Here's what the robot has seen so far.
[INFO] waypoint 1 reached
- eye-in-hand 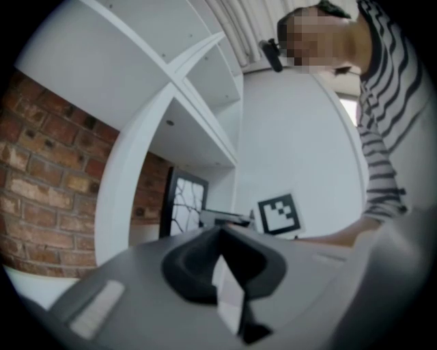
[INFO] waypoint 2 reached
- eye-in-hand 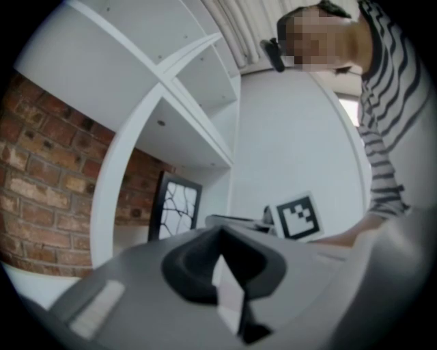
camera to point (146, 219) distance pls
The camera is 34.3 centimetres from point (146, 219).

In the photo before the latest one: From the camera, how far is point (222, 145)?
23.8 centimetres from the camera.

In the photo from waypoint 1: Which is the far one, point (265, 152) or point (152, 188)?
The more distant is point (265, 152).

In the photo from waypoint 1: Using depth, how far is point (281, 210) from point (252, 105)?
Best guess: 99.9 centimetres.

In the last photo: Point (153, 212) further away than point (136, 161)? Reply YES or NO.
NO

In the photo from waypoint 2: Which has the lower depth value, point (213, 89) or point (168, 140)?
point (168, 140)

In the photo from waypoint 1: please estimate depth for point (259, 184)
Its depth is about 60.6 centimetres.

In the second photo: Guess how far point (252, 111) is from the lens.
Depth: 79.7 centimetres.

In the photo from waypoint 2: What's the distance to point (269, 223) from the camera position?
Roughly 13.2 centimetres from the viewpoint.

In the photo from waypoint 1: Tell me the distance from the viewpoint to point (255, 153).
I'd estimate 67.8 centimetres.

